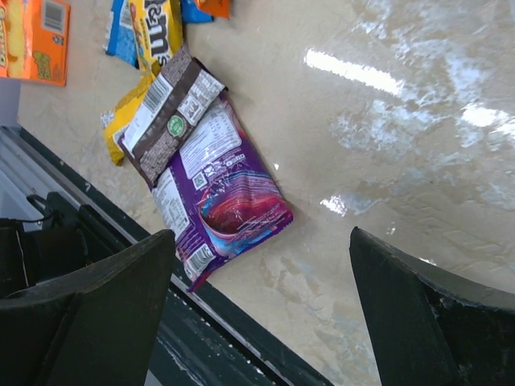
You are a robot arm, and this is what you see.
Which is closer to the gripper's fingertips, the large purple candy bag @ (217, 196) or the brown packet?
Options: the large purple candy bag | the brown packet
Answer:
the large purple candy bag
